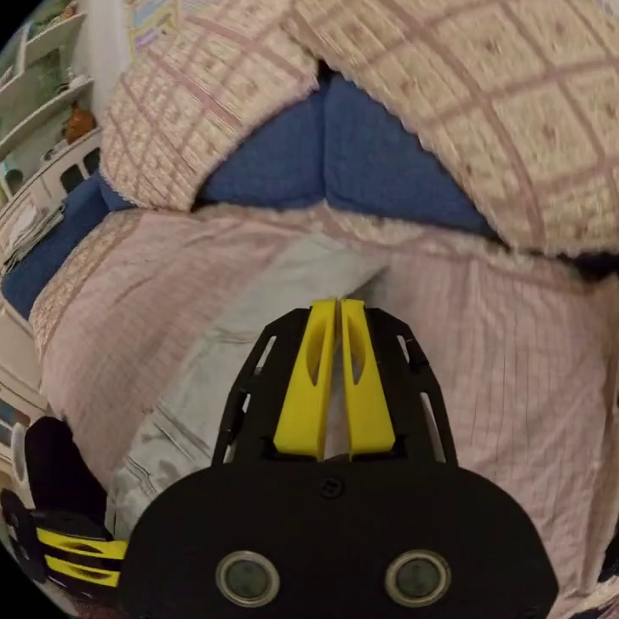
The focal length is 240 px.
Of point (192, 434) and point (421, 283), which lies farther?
point (421, 283)

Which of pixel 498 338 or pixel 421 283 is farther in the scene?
pixel 421 283

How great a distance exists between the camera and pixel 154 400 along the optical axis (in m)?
0.291

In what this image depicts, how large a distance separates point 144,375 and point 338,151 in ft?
1.643

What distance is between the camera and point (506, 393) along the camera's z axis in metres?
0.204

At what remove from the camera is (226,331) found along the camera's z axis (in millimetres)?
318

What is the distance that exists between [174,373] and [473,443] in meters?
0.385

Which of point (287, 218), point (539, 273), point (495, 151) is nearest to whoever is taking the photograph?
point (495, 151)

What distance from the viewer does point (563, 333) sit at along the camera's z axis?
0.214m

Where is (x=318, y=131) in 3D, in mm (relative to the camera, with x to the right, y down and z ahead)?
(6, -351, 397)

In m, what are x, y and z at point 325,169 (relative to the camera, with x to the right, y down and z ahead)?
(0.025, -0.281, 0.434)

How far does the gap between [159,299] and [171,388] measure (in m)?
0.200

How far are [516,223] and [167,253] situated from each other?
0.678m

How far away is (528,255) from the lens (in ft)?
1.001

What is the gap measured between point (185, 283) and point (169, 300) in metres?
0.044

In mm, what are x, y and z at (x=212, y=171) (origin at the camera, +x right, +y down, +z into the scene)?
(-229, -304, 469)

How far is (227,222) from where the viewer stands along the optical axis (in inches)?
19.33

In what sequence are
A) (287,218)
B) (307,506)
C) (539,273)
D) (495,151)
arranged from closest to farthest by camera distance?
(307,506) < (495,151) < (539,273) < (287,218)

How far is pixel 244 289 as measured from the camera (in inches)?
14.93

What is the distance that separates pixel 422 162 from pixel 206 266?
41.4 centimetres

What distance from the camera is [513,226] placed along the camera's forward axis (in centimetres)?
26.3

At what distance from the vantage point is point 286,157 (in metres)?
0.425

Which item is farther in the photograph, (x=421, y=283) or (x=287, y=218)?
(x=287, y=218)
